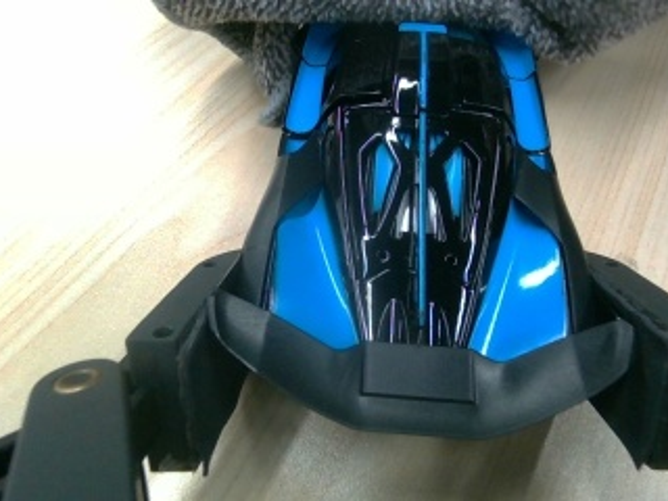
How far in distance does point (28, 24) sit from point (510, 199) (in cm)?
18.8

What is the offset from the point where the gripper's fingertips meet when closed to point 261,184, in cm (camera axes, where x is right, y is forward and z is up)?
(-3.8, 1.9, 2.5)

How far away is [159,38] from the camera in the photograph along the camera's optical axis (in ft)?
0.55

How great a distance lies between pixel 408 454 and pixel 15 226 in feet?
0.39

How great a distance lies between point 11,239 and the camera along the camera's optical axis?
0.409 feet

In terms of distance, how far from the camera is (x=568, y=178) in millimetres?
129

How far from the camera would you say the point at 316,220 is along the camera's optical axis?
0.08m

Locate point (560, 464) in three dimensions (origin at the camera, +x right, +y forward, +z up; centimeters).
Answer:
(4.7, 9.1, -4.5)

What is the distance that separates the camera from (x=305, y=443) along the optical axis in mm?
96

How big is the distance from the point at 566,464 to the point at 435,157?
70 millimetres

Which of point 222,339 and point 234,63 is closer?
point 222,339

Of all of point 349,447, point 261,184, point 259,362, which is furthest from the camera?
point 261,184

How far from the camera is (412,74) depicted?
0.280 feet

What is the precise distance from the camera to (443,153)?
0.258 feet

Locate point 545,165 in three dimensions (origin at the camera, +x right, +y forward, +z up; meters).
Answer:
(0.040, 0.084, 0.016)

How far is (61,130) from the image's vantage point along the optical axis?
145 millimetres

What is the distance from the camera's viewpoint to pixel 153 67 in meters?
0.16

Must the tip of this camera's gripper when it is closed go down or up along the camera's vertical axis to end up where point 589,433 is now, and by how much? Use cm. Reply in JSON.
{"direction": "down", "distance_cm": 3.3}

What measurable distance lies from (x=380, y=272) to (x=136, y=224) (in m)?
0.08

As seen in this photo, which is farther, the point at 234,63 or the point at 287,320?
the point at 234,63

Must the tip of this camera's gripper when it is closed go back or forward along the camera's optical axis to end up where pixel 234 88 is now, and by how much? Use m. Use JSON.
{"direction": "forward", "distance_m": 0.040}

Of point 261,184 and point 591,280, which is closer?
point 591,280

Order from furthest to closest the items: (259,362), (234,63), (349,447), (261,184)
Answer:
(234,63) > (261,184) > (349,447) > (259,362)

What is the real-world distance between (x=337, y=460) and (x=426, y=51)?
0.280 feet

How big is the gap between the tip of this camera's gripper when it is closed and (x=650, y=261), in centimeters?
6.7

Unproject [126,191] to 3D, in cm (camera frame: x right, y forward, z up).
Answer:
(-5.9, 13.2, 1.7)

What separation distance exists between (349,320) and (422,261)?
15mm
